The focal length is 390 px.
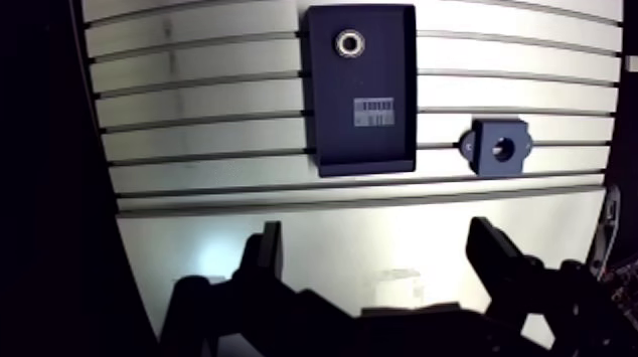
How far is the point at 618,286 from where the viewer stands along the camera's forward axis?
1.686m

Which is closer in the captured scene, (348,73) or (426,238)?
(348,73)

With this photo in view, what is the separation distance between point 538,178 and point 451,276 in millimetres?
209

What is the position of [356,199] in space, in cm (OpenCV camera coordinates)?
(5.2, 2.9, 53.0)

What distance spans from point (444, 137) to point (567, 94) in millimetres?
216

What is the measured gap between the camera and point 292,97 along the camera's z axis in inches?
18.61

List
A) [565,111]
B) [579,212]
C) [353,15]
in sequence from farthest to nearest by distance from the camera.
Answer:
1. [579,212]
2. [565,111]
3. [353,15]

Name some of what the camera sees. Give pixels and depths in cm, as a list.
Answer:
- housing (518, 158): 49.0 cm
- white label (374, 111): 47.8 cm
- bearing (349, 43): 44.2 cm
- dark rectangular tray (332, 133): 48.5 cm
- slotted aluminium table (206, 123): 48.1 cm

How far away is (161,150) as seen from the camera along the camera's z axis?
0.489 metres

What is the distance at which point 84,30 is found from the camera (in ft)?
1.383

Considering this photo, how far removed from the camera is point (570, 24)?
44.2 cm

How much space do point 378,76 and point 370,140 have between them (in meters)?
0.082

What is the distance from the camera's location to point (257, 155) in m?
0.503

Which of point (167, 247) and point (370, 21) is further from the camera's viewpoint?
point (167, 247)

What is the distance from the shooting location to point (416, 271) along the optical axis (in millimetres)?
570

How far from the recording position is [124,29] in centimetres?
42.5

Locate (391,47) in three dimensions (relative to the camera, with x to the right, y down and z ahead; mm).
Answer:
(90, -160, 449)

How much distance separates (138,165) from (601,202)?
0.744 m
